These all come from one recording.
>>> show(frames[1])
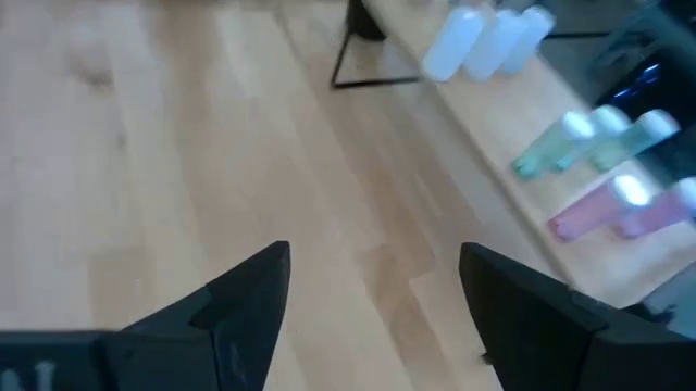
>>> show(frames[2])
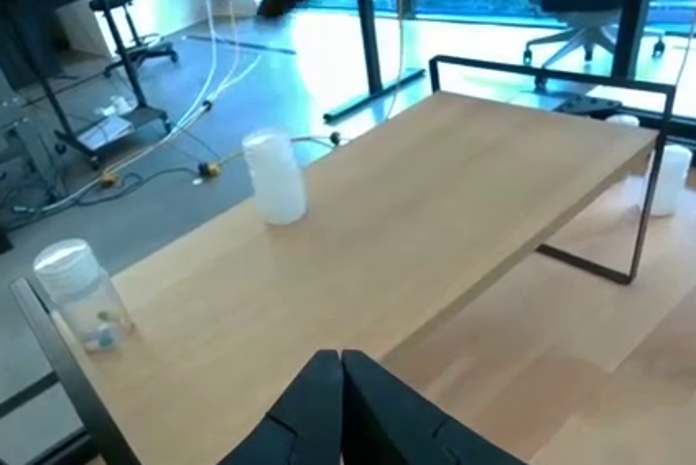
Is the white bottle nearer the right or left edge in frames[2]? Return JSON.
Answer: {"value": "left"}
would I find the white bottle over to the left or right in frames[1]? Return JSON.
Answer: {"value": "right"}
